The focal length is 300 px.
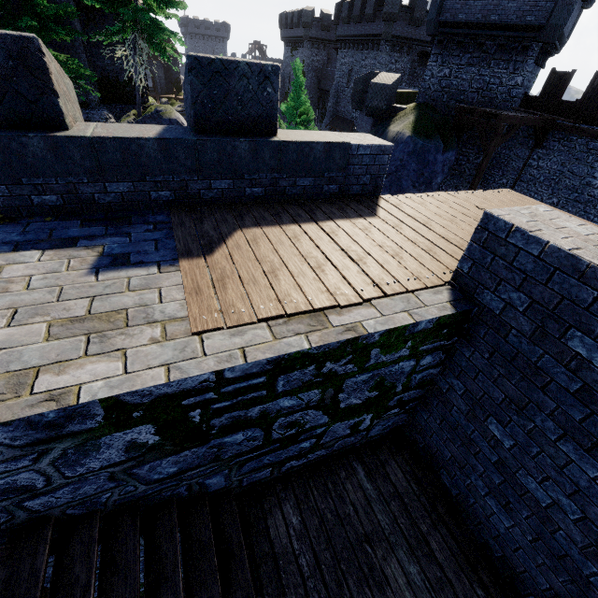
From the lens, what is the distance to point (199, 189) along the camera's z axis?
4914 mm

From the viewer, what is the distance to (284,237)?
14.5 feet

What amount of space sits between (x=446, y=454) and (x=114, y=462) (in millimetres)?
4337

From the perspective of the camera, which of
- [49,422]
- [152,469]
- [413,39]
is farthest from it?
[413,39]

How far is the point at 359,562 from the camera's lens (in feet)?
12.6

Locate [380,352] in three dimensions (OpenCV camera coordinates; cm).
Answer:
(92, 60, 336)

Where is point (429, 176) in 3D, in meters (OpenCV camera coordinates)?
(6.93, -6.53, 15.90)

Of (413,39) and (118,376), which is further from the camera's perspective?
(413,39)

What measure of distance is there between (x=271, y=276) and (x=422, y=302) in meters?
1.85

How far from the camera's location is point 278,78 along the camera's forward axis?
15.2 ft

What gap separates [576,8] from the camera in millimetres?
14133

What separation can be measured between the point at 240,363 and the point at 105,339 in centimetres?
124

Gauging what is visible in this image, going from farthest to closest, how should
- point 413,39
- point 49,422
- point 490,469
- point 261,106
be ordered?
point 413,39 → point 261,106 → point 490,469 → point 49,422

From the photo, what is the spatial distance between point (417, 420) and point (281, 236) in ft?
12.2

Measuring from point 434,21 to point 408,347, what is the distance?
1954cm

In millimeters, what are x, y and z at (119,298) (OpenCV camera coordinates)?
(-1856, -5, 3086)

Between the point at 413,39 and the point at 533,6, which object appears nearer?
the point at 533,6

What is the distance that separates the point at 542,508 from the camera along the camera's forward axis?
10.7 ft

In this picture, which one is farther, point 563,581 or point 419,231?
point 419,231

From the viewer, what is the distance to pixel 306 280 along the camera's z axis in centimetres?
362

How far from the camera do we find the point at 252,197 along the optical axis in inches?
210

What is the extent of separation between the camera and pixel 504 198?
705 cm

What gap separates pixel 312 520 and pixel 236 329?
3130 millimetres
